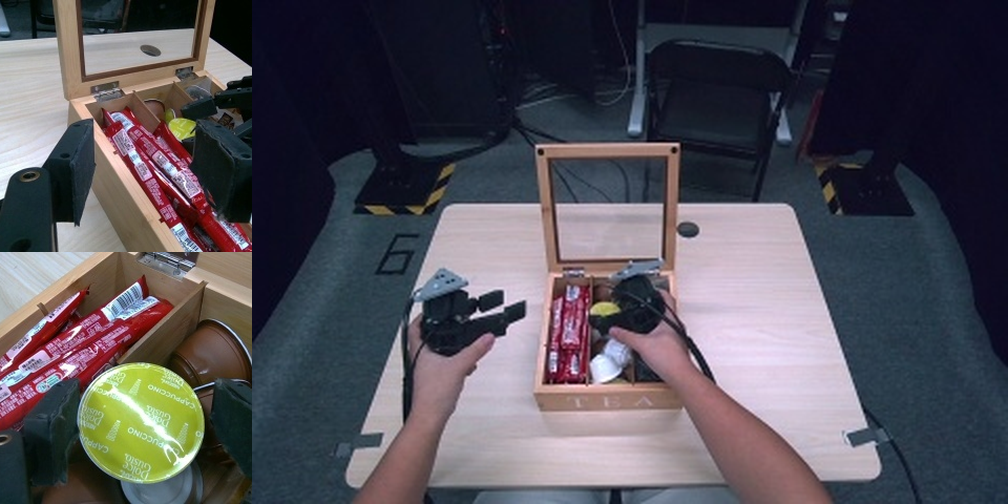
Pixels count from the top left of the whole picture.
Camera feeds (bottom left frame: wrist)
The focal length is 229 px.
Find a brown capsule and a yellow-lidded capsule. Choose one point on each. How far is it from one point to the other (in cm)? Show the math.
Brown capsule: pixel (211, 355), depth: about 12.6 cm
Yellow-lidded capsule: pixel (141, 421), depth: about 9.4 cm
Difference across the image: about 5.1 cm
Depth difference = 12.6 - 9.4 = 3.2 cm
Straight-line distance = sqrt(difference across the image^2 + depth difference^2) = sqrt(5.1^2 + 3.2^2) = 6.0 cm
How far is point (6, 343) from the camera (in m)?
0.136
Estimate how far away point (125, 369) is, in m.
0.091
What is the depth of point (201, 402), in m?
0.094
